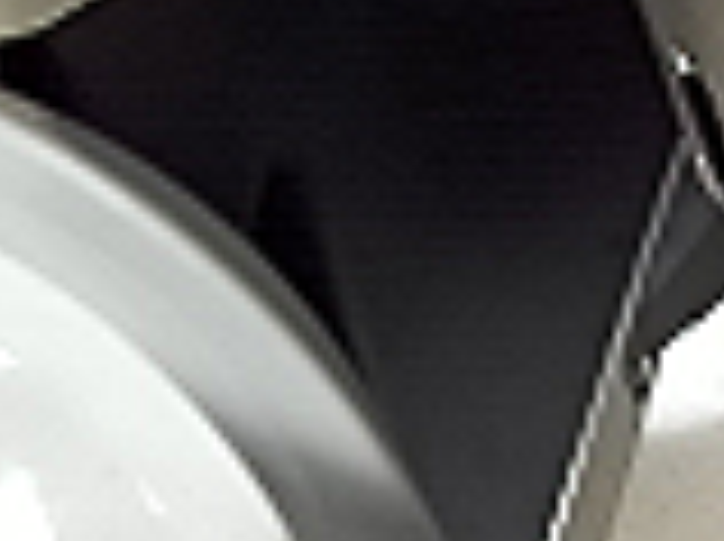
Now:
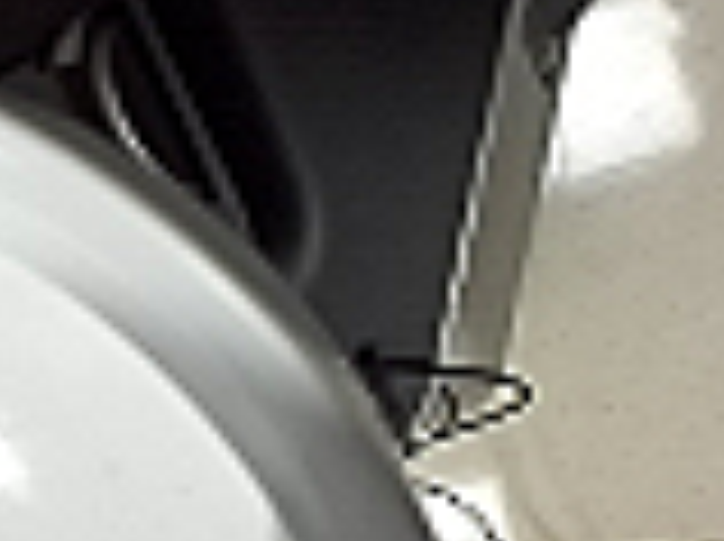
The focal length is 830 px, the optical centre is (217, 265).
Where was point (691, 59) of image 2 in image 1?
out of view
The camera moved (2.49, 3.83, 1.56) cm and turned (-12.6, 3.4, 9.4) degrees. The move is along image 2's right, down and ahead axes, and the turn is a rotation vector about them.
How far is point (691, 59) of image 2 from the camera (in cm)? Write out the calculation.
Match in image 1: out of view, so can't triangulate
Depth ≈ 63.5 cm
